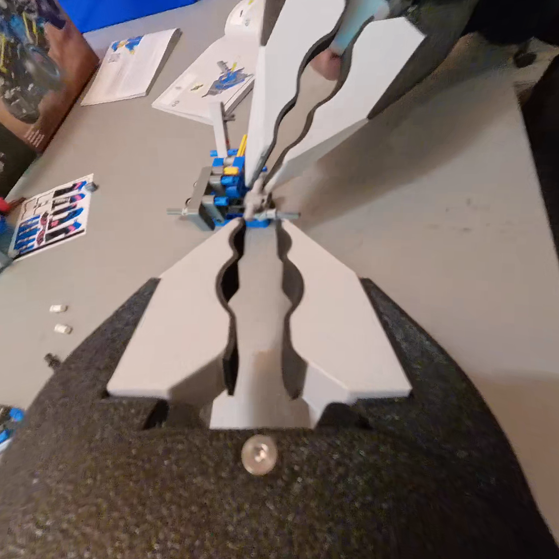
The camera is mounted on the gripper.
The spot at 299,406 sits 6 in from the camera.
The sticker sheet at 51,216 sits 10 in from the camera.
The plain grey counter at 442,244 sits 7 in from the camera.
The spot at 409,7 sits 5 in from the camera.
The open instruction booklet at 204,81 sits 12 in from the camera.
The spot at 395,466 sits 2 in from the camera.
